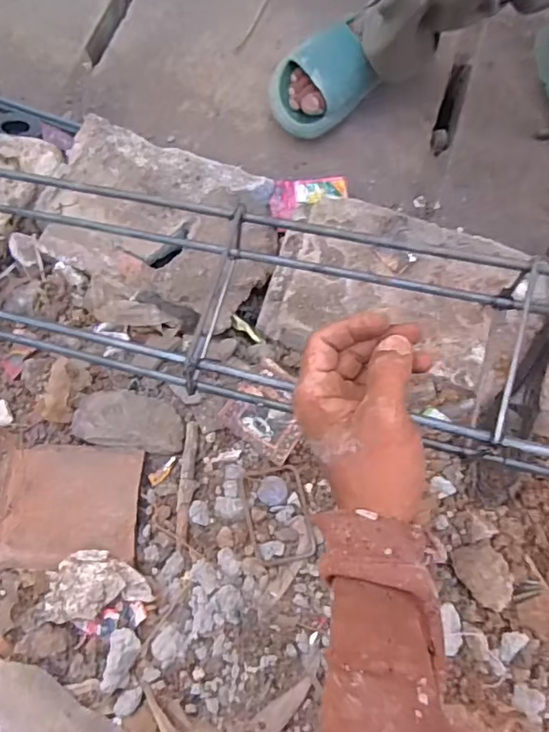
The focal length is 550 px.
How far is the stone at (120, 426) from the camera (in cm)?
57.8
